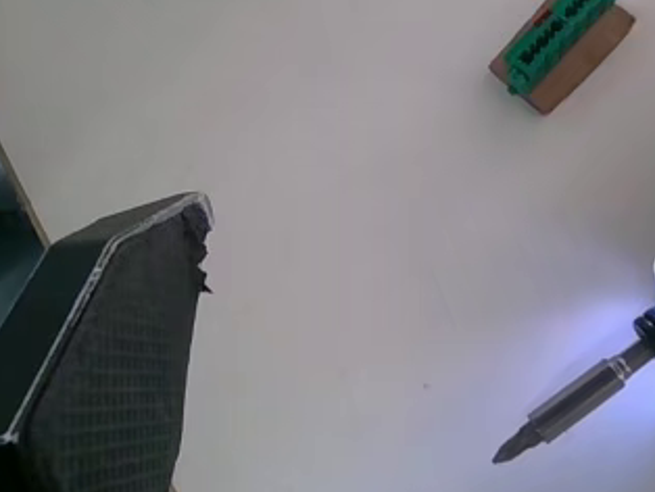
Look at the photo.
Q: In the actual world, the spot at pixel (299, 443) is how far from the spot at pixel (96, 140) (cm)?
A: About 12.6 cm.
Q: Between the spot at pixel (96, 140) and the spot at pixel (409, 338), which is nearer the lens?
A: Looks like the spot at pixel (409, 338).
Q: the depth at the spot at pixel (610, 101) (cm)?
A: It's 24.0 cm away.
Q: Say the depth of the spot at pixel (345, 361). [cm]
A: About 24.8 cm from the camera.
Q: Please tell me the depth of the spot at pixel (299, 443) as seen from the camera. [cm]
A: That's 24.8 cm.
